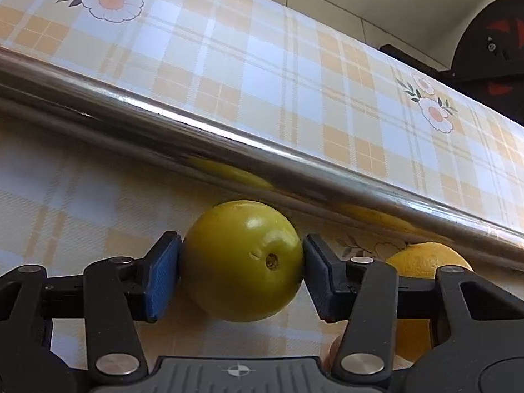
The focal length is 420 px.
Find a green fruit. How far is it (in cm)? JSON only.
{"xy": [242, 250], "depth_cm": 12.8}
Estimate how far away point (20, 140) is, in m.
0.168
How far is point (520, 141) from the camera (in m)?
0.392
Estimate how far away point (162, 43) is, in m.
0.239
